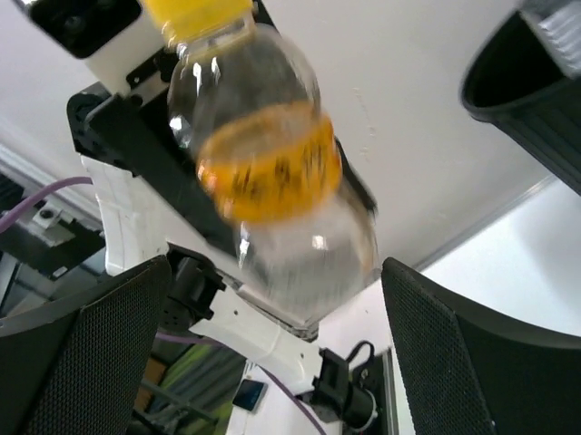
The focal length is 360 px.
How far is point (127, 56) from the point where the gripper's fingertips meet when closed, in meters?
0.13

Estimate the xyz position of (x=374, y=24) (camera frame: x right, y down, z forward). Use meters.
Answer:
(0.132, -0.314, 0.555)

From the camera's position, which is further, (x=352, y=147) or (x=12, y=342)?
(x=352, y=147)

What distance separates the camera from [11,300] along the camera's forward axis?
3.90 m

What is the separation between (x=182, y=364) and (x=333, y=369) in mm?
4258

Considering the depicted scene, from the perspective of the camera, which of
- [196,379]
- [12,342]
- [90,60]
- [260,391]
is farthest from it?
[196,379]

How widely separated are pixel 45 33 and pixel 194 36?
3.62 inches

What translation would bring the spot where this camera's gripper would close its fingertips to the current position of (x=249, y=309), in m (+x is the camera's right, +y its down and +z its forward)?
(-0.053, 0.107, 0.359)

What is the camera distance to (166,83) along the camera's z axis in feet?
0.62

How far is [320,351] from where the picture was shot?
551 mm

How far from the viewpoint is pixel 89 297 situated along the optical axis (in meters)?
0.10

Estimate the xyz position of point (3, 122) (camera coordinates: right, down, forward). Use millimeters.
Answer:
(-572, -200, 700)

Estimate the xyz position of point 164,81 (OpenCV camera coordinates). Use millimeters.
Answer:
(-67, -75, 188)

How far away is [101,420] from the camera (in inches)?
3.79

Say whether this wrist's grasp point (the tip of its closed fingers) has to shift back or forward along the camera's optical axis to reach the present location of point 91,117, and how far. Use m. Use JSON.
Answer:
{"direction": "forward", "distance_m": 0.019}

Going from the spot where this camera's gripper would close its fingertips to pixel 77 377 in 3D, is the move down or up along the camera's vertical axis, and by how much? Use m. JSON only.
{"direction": "down", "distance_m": 0.021}

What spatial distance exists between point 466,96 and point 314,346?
1.310 feet

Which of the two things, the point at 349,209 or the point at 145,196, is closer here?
the point at 349,209

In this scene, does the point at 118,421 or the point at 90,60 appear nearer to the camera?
the point at 118,421

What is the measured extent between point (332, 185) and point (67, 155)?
76.0 centimetres

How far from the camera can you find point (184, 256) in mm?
481

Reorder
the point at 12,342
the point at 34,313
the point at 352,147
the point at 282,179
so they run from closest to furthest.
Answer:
the point at 12,342 → the point at 34,313 → the point at 282,179 → the point at 352,147

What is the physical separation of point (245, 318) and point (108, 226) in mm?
219

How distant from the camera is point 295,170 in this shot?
12.0 cm

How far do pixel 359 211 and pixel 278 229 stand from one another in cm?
4.1

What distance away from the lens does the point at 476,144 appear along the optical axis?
25.20 inches

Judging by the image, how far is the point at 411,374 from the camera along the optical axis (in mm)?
112
